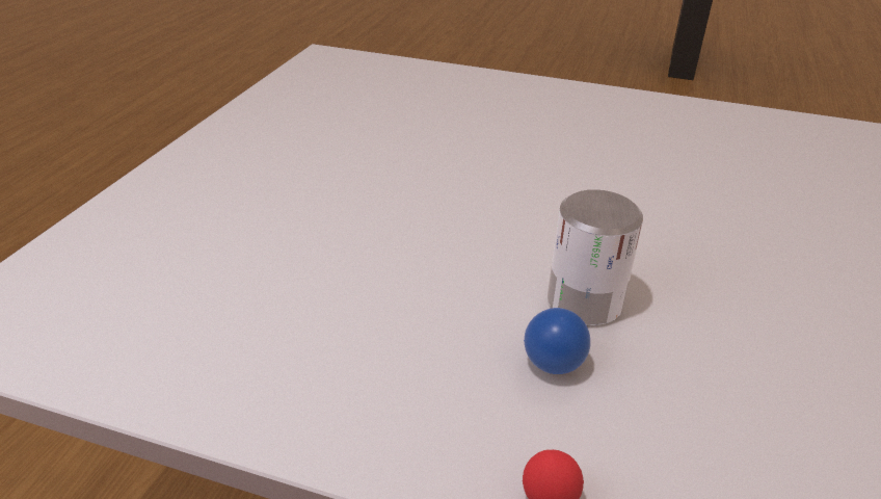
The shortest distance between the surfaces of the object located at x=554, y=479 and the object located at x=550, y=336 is 8.9 cm.
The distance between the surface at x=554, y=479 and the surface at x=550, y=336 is 13.4 cm.
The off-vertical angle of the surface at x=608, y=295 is 0°.
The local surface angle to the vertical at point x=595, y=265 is 0°.
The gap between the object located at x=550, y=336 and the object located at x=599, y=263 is 3.1 cm.
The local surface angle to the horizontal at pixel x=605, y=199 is 0°.
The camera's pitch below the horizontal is 35°.
